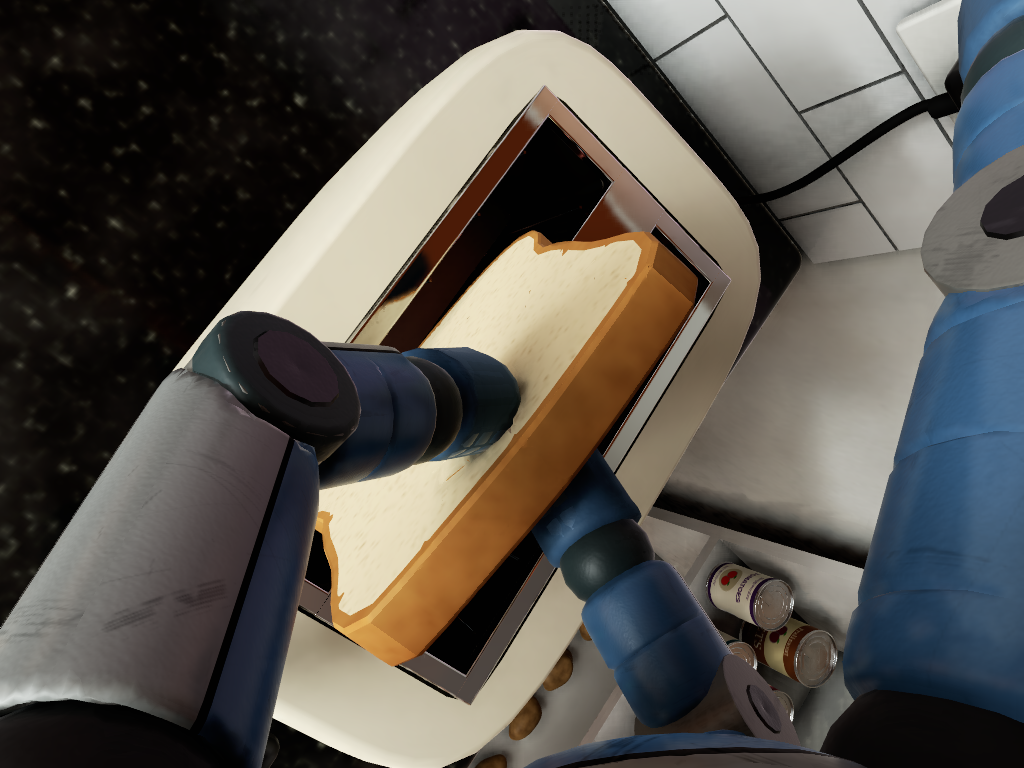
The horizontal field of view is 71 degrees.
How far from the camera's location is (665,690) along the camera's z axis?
0.126 meters

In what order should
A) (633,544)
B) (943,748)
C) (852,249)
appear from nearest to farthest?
(943,748) → (633,544) → (852,249)

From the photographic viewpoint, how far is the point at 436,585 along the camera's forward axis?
0.129m

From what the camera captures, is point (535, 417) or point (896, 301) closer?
point (535, 417)

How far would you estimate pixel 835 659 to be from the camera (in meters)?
1.068

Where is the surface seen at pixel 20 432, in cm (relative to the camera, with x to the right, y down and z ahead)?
(-23.4, 2.3, 34.4)

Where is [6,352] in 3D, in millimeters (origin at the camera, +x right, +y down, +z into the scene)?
(-239, -15, 341)

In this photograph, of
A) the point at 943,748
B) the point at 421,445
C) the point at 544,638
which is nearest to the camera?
the point at 943,748

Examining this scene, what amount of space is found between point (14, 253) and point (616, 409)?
13.21 inches

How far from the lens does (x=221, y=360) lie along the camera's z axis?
0.272 ft

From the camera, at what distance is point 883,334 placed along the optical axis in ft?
1.941

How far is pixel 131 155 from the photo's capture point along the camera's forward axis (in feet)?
1.185

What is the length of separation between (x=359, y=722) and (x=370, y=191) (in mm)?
164

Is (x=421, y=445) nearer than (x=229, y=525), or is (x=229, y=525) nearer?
(x=229, y=525)

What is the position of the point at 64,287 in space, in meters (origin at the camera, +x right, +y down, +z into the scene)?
(-0.217, -0.047, 0.350)

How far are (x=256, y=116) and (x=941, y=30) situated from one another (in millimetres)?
347

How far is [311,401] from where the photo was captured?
0.088 meters

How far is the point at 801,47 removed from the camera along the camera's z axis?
1.362 feet

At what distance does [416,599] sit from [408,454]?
1.23 inches

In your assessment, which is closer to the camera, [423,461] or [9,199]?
[423,461]

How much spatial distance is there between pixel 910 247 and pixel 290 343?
501mm

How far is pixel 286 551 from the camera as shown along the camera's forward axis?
7.0cm

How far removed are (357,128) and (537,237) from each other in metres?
0.243
